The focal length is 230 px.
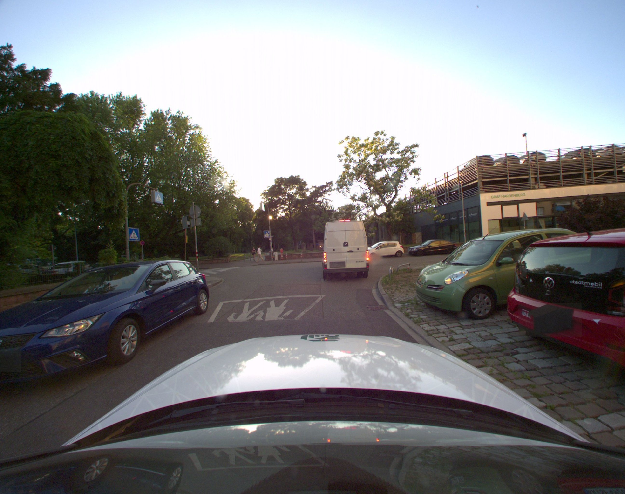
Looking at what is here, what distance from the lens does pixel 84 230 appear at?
2952 cm

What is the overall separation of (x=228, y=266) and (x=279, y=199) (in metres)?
20.9

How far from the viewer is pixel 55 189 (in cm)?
630

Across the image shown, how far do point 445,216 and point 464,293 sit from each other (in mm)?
30747

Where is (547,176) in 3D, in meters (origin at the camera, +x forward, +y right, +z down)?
(28.64, 28.31, -8.31)

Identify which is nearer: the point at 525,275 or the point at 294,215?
the point at 525,275

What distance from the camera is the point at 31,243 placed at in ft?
24.3

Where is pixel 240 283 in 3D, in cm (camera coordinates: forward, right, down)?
(1082, -355, 172)

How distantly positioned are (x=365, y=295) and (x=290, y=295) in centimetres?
235

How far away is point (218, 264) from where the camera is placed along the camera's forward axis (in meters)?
26.0

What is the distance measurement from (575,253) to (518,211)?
28878 millimetres

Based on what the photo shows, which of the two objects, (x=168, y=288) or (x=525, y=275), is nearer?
(x=525, y=275)

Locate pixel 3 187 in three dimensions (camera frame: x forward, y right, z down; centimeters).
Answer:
(557, -748, -137)

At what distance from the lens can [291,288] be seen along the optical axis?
866cm

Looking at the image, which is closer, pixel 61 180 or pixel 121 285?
pixel 121 285

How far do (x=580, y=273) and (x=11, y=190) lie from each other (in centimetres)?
1092

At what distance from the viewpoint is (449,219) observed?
99.6 ft

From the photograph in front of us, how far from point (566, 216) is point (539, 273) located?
10346 millimetres

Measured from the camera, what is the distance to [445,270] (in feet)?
16.3

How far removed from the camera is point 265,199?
141ft

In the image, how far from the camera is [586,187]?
2402 centimetres

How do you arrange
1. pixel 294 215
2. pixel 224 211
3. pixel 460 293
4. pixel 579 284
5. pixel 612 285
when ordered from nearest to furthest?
pixel 612 285
pixel 579 284
pixel 460 293
pixel 224 211
pixel 294 215

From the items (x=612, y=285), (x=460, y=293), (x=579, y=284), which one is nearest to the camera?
(x=612, y=285)
